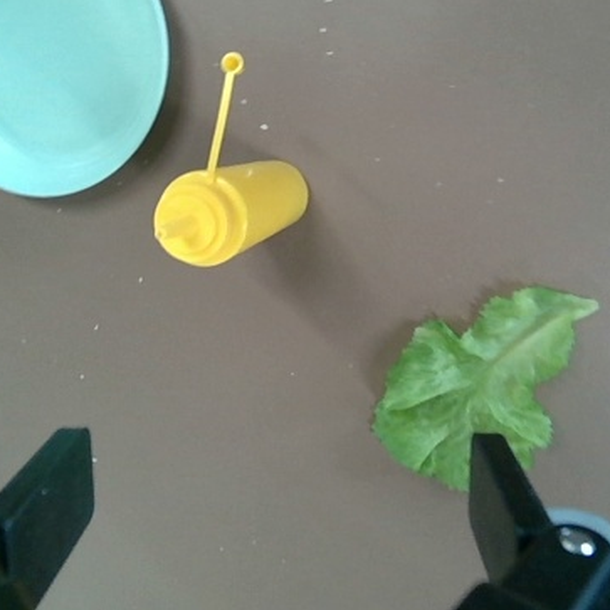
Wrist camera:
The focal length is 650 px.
<question>Counting objects from the left edge of the photo, would the green lettuce leaf be counted before the yellow squeeze bottle located at (x=229, y=212)?
(A) yes
(B) no</question>
<answer>(B) no</answer>
<question>If a robot misplaced the yellow squeeze bottle located at (x=229, y=212) onto the green lettuce leaf's location, which direction in the image fixes it, right or left?
(A) left
(B) right</question>
<answer>(A) left</answer>
<question>If a waterline drawn on the image rose steadily from its bottom edge, which of the yellow squeeze bottle located at (x=229, y=212) or the green lettuce leaf would it reach last?
(A) the green lettuce leaf
(B) the yellow squeeze bottle</question>
<answer>(B) the yellow squeeze bottle</answer>
